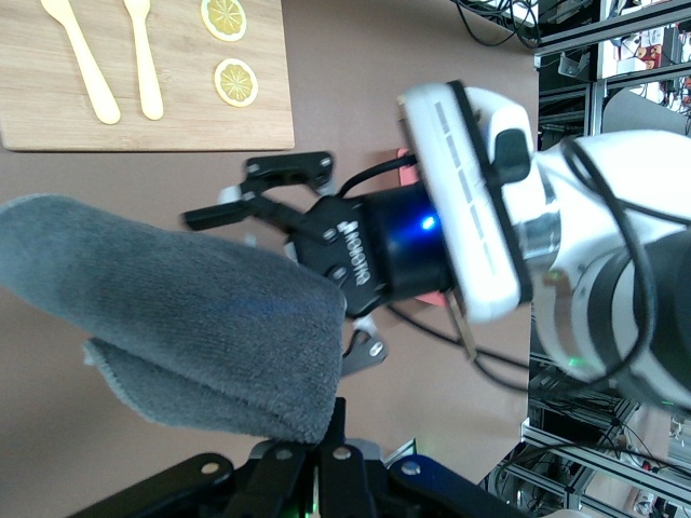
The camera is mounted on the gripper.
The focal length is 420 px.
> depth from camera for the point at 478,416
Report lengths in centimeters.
around 114.8 centimeters
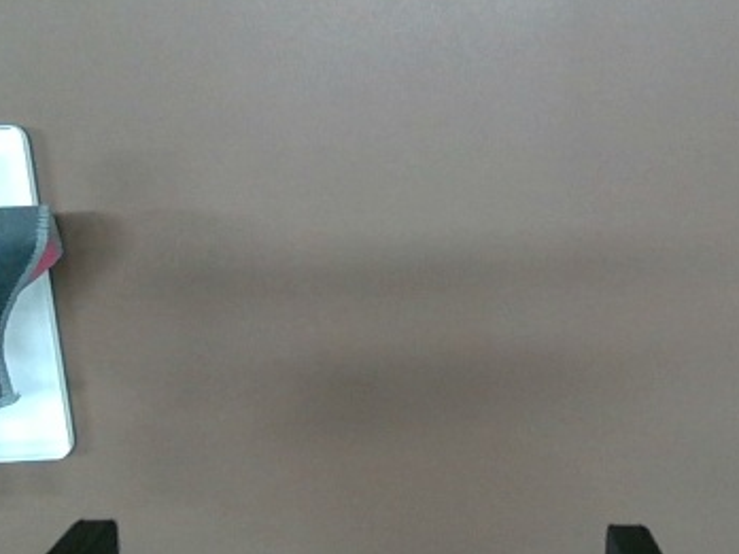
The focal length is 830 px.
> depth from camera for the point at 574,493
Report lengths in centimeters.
around 60.1 centimeters
